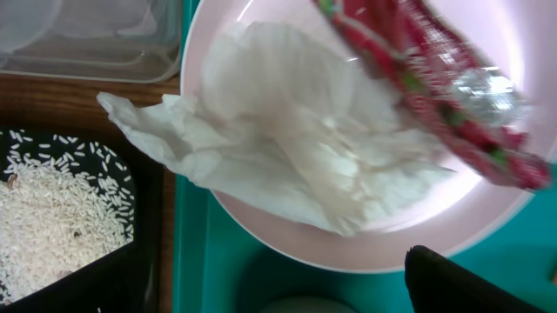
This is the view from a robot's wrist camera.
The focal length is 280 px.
- If the end effector should aim straight at the white napkin at (289, 138), what in-plane move is needed, in cm?
- Right: 0.6 cm; up: 1.6 cm.
- What is the remaining forward travel for the fingers to reach the plate at (466, 208)?
[A] 5.5 cm
[B] 3.8 cm
- [A] 5.5 cm
- Find the left/right offset of the plate at (466, 208) relative to the tips of the gripper.
[A] left: 10.4 cm
[B] right: 10.4 cm
- [B] right: 10.4 cm
